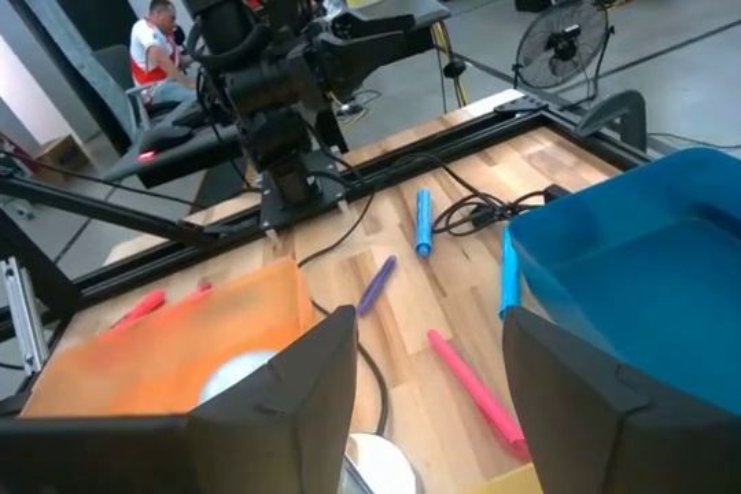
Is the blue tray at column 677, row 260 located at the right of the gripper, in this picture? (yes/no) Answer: yes
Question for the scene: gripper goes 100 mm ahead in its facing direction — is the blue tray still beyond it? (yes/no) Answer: yes
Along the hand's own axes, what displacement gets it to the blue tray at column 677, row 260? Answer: 230 mm right, 82 mm down and 250 mm forward
